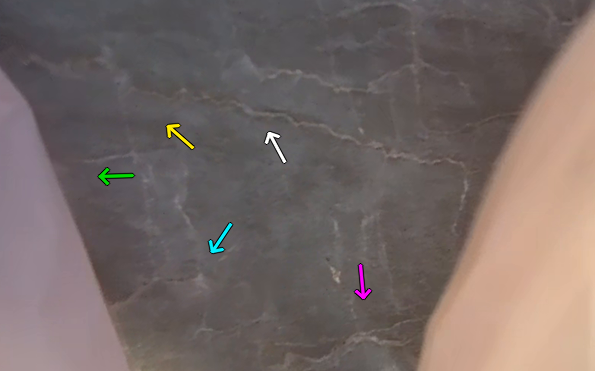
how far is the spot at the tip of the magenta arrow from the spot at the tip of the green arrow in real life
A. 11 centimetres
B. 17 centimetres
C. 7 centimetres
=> C. 7 centimetres
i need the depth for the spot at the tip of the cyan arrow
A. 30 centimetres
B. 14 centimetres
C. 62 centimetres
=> B. 14 centimetres
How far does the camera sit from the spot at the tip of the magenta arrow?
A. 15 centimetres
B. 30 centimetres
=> A. 15 centimetres
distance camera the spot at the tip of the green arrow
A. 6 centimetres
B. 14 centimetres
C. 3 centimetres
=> B. 14 centimetres
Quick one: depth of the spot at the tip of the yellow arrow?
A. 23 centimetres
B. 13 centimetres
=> B. 13 centimetres
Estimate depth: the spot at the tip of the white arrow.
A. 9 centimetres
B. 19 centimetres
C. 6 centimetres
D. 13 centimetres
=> D. 13 centimetres
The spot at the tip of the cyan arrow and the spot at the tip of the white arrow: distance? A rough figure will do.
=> 3 centimetres.
